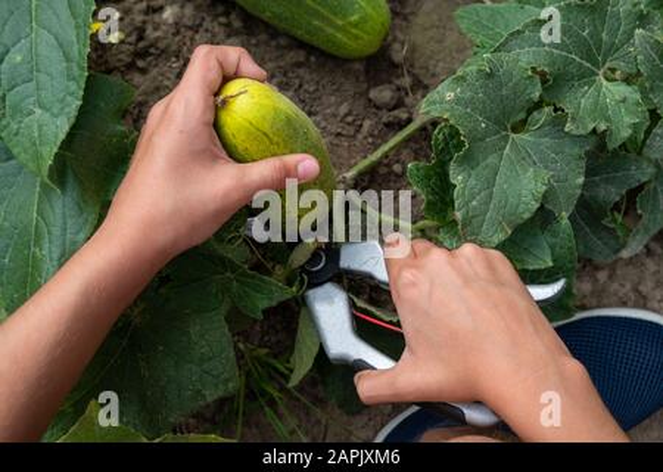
Seen from the camera, the large green leaf @ (161, 359) lies at a depth of 82.9 centimeters.
The overall length of the large green leaf @ (161, 359) works out to 14.6 centimeters.
The pruning shears sits 82.7 centimeters from the camera.
